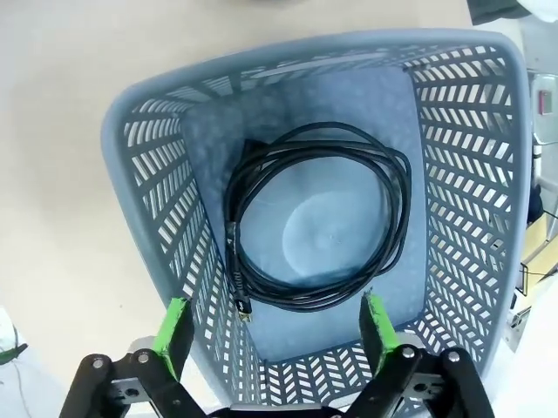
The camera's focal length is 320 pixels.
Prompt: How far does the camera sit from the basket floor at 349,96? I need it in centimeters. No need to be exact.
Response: 24

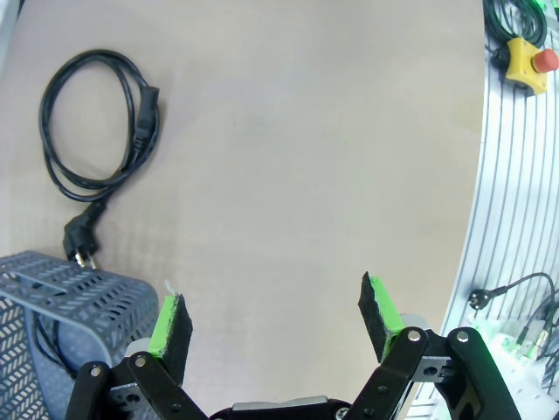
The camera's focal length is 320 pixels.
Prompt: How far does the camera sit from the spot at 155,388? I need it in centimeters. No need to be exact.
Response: 8

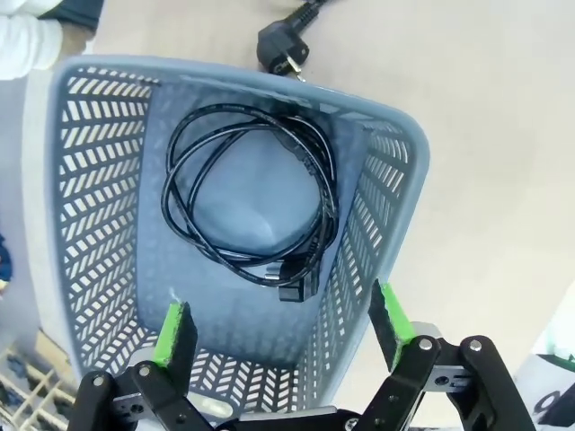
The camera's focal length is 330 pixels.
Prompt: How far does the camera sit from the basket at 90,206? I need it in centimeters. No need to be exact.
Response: 23

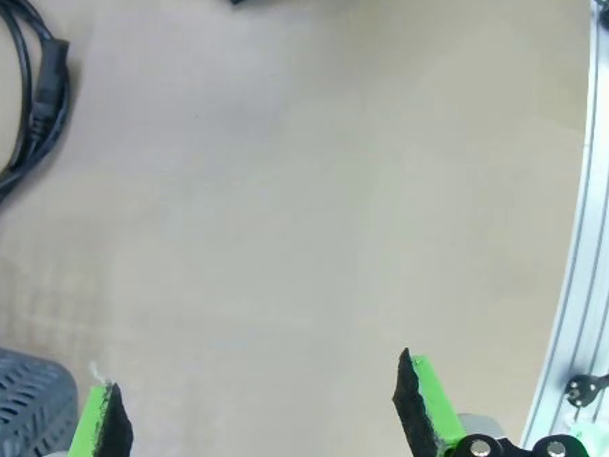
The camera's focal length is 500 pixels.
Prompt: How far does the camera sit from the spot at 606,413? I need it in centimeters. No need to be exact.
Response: 47

